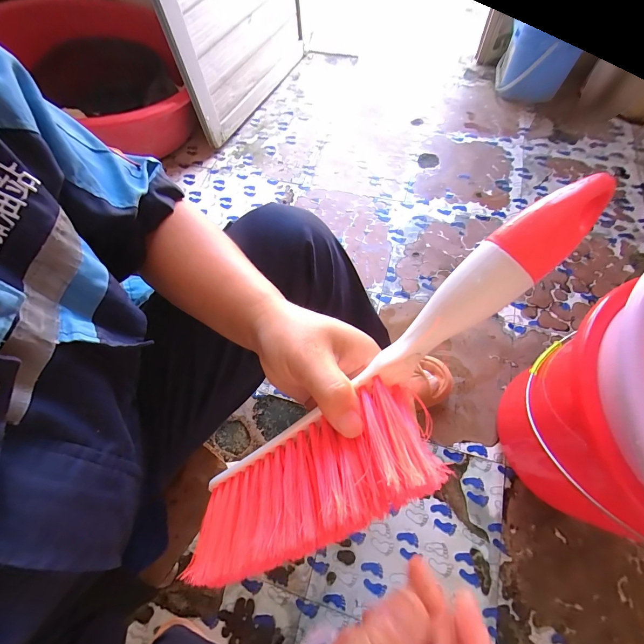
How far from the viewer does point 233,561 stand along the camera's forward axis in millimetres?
179

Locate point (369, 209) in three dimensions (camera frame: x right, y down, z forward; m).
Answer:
(0.136, -0.321, 0.881)

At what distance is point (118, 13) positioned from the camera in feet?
3.364

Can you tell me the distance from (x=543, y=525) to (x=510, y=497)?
0.065 m

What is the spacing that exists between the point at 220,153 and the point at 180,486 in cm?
98.0

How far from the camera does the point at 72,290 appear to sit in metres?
0.189

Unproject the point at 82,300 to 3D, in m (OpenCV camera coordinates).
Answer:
(-0.150, -0.013, 0.193)

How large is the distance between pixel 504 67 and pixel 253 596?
1.795 meters

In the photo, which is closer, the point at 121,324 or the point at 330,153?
the point at 121,324

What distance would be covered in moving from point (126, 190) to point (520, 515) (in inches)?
29.48

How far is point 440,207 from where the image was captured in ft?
2.876

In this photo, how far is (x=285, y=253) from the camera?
33.5 centimetres

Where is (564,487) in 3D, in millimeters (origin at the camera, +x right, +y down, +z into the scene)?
(398, 272, 508)

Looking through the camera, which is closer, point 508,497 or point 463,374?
point 508,497

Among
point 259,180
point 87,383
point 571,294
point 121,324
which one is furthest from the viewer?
point 259,180

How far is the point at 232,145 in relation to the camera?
1042mm

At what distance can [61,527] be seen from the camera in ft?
0.555

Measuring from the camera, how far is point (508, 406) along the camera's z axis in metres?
0.598

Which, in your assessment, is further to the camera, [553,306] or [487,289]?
[553,306]

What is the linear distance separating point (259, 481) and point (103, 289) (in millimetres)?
161

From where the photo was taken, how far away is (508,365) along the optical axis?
0.676 m

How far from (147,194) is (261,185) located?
0.769 m

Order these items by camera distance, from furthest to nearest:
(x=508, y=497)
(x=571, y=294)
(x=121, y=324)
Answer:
(x=571, y=294), (x=508, y=497), (x=121, y=324)
